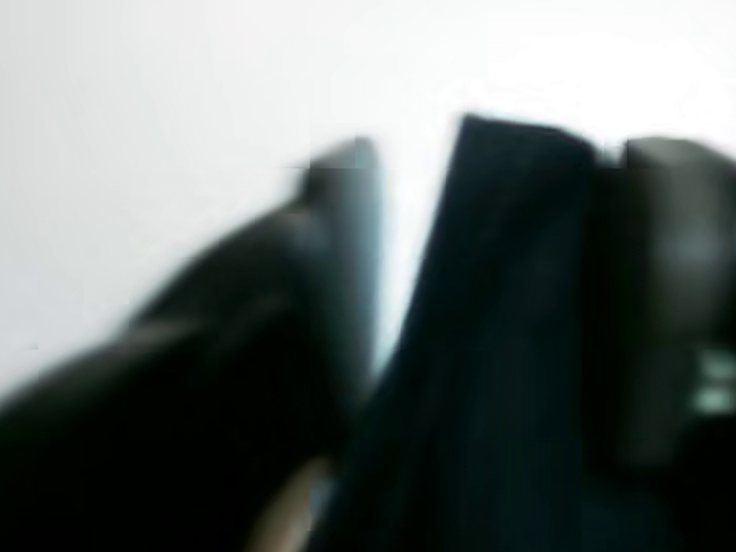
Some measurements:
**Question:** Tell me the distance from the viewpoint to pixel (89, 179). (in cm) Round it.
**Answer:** Somewhere near 13 cm.

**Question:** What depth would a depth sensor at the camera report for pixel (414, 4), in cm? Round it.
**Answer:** 12 cm or so.

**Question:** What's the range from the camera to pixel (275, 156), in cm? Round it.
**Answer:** Looks like 13 cm.

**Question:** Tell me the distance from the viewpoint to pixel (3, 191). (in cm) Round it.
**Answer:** Approximately 13 cm.

